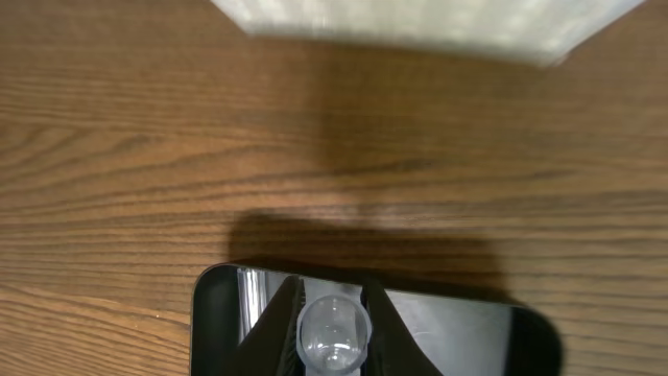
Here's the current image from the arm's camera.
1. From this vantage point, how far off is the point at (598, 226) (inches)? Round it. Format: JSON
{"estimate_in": 7}
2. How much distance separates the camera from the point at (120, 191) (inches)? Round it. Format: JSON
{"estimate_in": 9}
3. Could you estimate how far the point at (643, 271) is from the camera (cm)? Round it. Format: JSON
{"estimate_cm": 19}
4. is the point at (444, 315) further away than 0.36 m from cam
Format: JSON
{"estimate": false}
